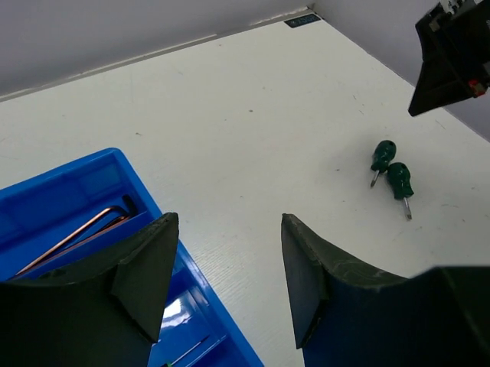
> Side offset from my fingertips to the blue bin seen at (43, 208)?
Left by 22.8 cm
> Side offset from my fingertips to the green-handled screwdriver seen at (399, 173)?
Right by 26.5 cm
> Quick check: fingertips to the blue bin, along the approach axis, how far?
12.0 cm
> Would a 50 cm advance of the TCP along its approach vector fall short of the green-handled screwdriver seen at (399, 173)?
Nope
